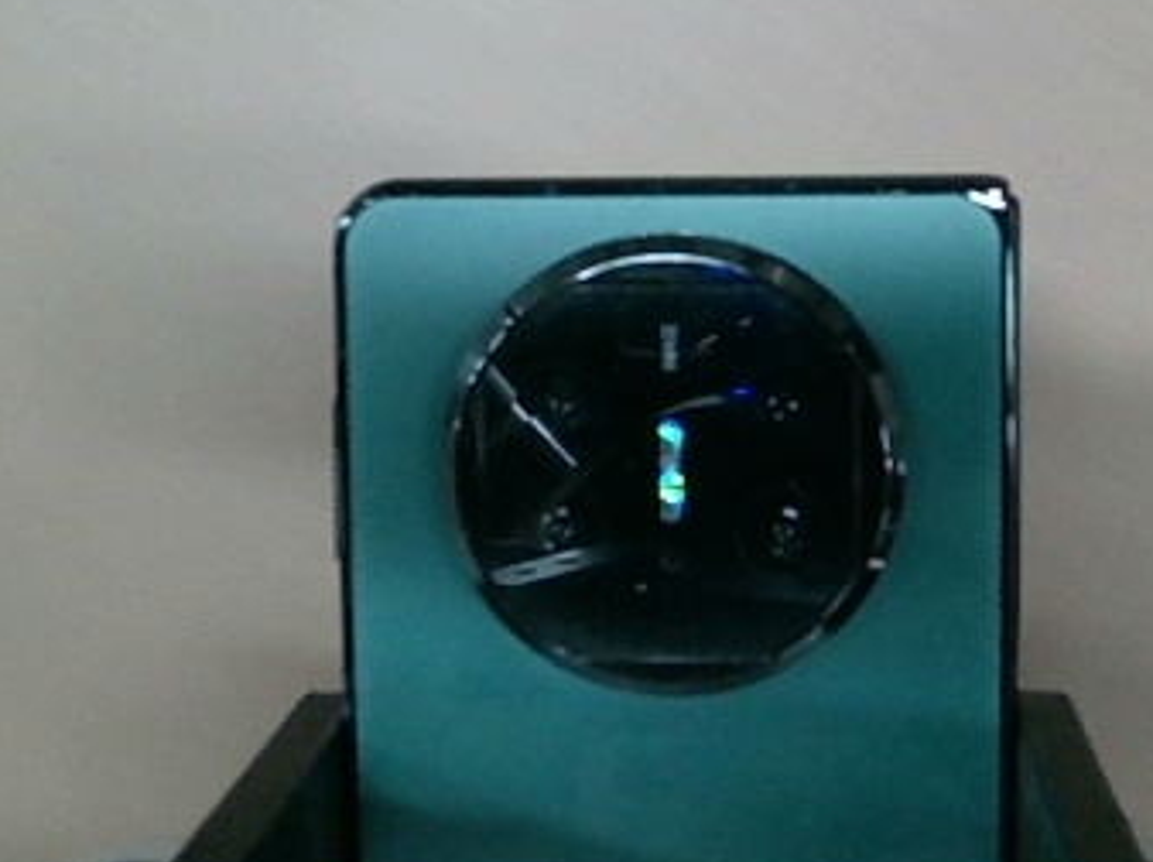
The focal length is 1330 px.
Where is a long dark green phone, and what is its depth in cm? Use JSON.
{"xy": [675, 436], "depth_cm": 13.7}
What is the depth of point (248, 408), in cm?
21.4
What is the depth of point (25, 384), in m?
0.212
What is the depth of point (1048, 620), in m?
0.222
